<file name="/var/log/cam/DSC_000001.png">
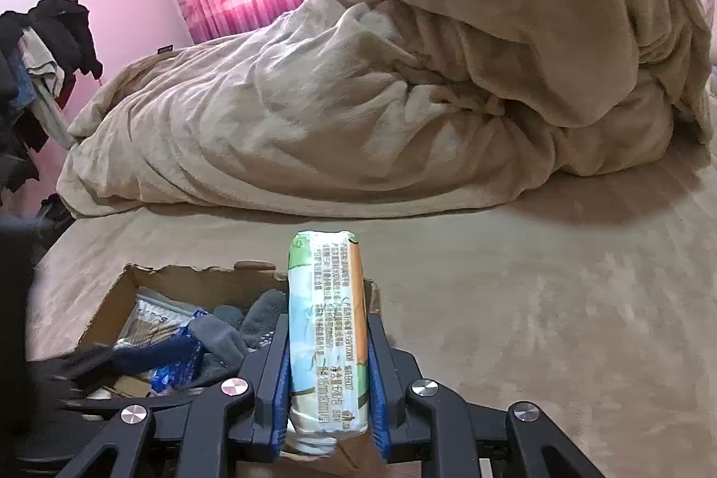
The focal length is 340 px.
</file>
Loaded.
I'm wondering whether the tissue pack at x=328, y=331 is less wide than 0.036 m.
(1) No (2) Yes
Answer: 2
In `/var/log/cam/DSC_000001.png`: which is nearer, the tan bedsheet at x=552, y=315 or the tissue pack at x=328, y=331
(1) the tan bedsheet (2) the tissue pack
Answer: 2
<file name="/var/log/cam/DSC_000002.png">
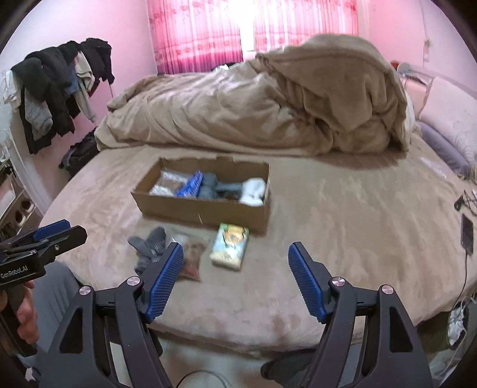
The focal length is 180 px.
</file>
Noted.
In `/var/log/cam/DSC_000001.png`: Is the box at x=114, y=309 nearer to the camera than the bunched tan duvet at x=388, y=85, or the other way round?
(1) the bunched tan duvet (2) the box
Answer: 2
